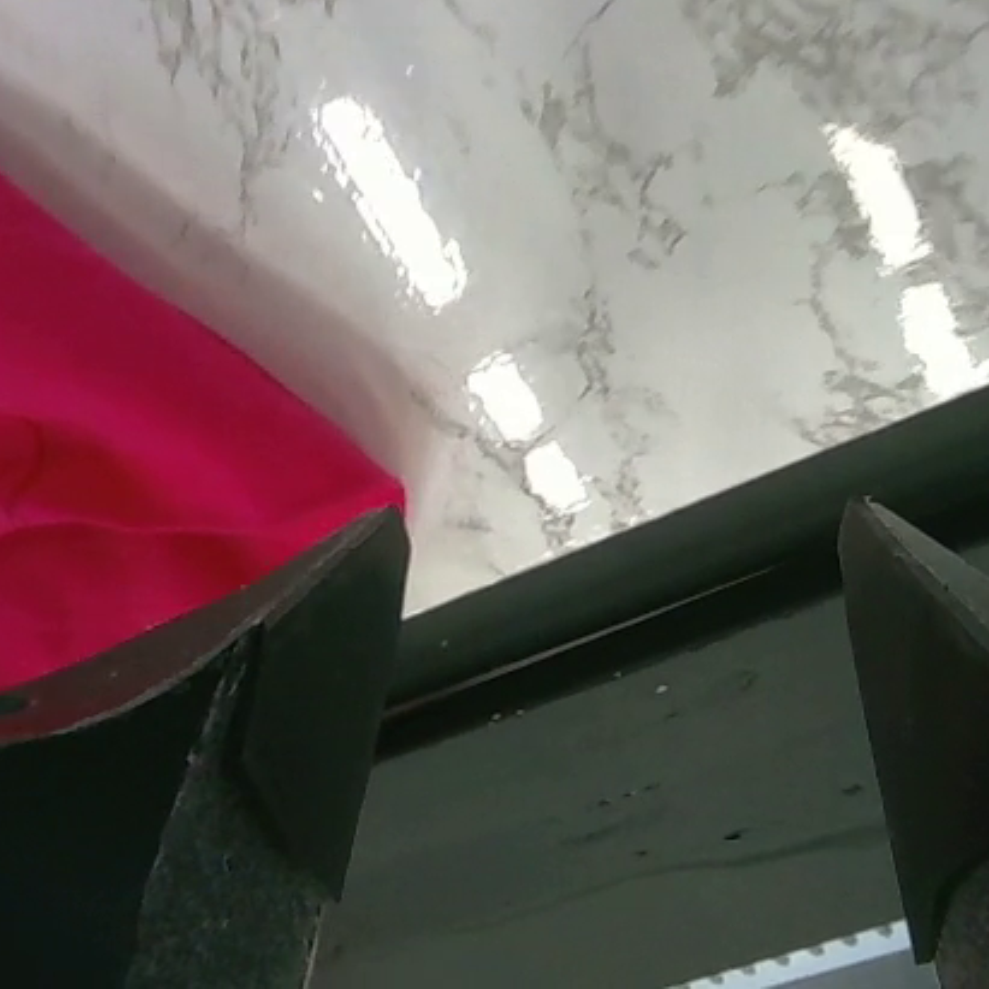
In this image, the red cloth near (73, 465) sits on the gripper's left.
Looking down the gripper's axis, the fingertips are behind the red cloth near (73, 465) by 3 cm.
